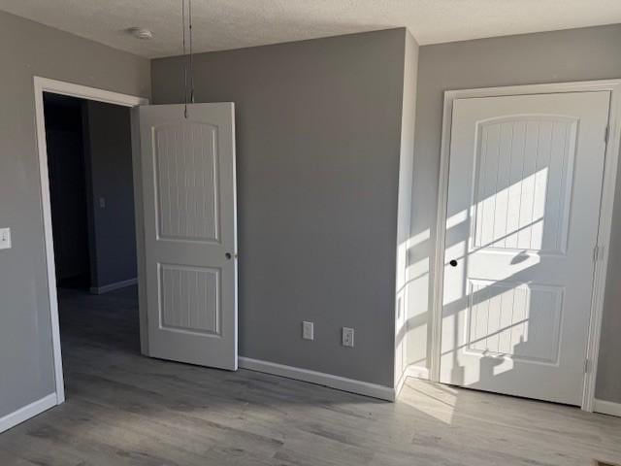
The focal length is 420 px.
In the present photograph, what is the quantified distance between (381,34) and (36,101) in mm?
2099

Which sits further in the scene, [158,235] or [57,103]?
[57,103]

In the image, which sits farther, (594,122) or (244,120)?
(244,120)

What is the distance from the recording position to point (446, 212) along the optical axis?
9.53 ft

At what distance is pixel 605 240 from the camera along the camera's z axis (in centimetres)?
257

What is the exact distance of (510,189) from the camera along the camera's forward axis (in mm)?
2730

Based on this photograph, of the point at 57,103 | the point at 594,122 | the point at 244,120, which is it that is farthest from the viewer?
the point at 57,103

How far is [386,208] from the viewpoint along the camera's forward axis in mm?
2688

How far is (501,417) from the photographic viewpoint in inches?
103

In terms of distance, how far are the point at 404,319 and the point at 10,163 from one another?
2.64m

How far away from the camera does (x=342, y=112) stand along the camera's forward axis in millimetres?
2738

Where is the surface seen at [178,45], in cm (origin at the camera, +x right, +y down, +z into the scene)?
(-92, -130, 294)

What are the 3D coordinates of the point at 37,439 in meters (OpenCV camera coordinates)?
(-1.52, 1.15, 2.37)

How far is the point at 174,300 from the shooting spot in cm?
328

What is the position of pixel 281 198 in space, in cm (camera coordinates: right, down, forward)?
(-20, -24, 298)

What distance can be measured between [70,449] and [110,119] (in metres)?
4.00

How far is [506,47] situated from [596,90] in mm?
580

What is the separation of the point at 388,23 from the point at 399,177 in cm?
89

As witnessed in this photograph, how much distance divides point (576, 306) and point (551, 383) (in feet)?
1.78

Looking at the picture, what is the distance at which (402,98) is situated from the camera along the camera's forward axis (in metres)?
2.57

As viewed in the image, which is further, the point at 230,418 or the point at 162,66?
the point at 162,66

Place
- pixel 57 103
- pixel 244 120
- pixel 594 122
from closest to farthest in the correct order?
1. pixel 594 122
2. pixel 244 120
3. pixel 57 103

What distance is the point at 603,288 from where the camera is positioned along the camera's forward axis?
261 centimetres
